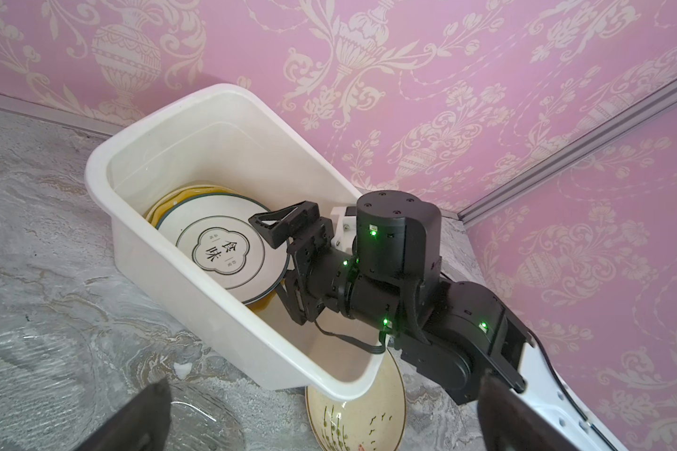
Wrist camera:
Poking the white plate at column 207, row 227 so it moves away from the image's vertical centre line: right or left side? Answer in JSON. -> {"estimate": "right"}
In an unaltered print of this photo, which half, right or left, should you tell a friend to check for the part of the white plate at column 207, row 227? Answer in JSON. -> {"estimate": "left"}
